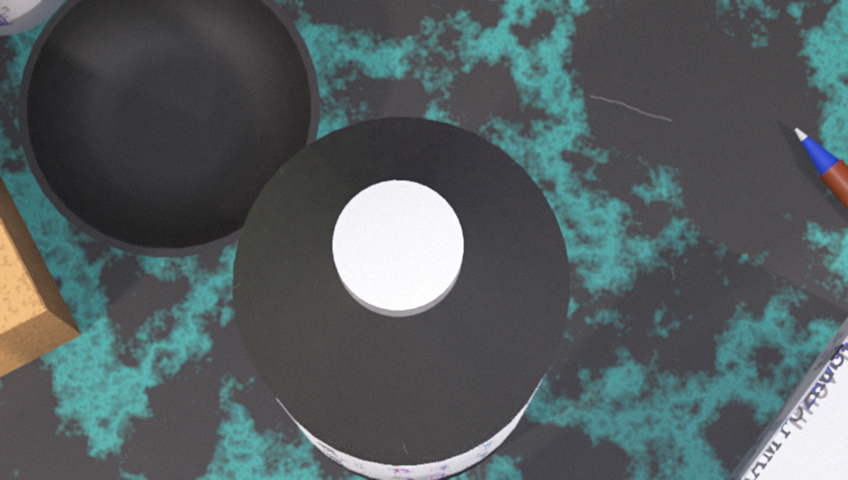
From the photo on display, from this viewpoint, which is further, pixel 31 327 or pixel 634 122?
pixel 634 122

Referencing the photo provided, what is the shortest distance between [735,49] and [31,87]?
246 millimetres

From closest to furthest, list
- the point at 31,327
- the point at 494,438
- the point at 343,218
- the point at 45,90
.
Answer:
the point at 343,218 < the point at 494,438 < the point at 31,327 < the point at 45,90

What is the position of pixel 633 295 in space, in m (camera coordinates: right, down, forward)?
(0.073, 0.019, 0.921)

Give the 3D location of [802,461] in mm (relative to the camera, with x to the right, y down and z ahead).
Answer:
(123, 72, 857)

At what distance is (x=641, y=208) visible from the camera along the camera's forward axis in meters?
0.925

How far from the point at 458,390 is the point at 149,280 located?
280 millimetres

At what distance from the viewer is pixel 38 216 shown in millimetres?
925

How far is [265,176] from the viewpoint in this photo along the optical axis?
0.917 m

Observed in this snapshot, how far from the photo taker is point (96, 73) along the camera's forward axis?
925 mm

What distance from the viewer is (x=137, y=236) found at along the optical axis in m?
0.907

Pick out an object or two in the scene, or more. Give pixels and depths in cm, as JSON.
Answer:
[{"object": "bottle", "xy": [402, 295], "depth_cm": 60.8}]

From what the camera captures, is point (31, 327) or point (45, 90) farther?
point (45, 90)

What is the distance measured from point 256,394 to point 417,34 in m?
0.139

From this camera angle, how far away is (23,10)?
35.69 inches

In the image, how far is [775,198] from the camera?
3.036ft

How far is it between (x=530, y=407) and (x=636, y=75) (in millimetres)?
123

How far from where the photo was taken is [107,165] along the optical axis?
923 mm
